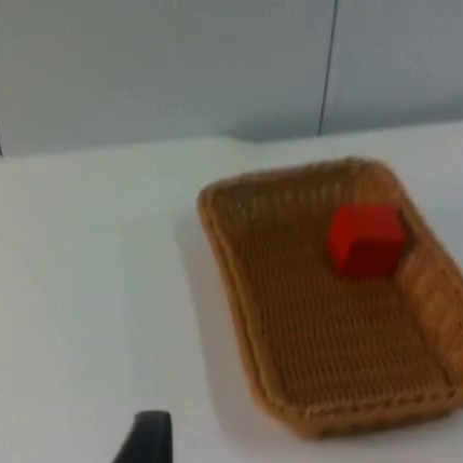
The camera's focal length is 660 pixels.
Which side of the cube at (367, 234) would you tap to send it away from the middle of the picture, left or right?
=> left
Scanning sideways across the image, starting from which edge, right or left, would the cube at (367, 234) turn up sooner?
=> right
